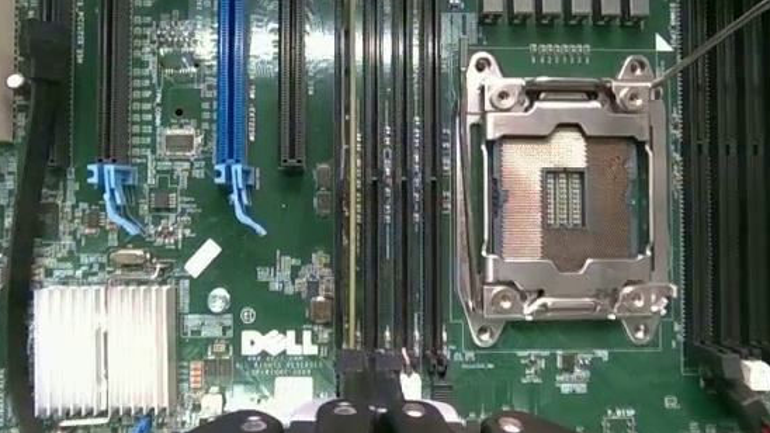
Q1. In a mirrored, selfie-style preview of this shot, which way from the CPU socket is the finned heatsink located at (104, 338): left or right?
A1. right

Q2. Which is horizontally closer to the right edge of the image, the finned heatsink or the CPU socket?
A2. the CPU socket

